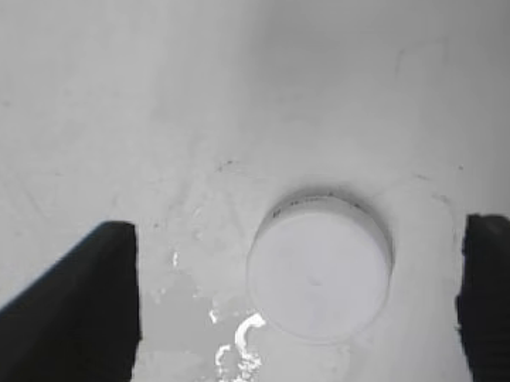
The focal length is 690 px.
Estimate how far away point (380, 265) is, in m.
0.177
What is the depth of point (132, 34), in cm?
18.9
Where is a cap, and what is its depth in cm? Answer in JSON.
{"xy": [319, 272], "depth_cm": 17.9}
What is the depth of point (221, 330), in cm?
20.1
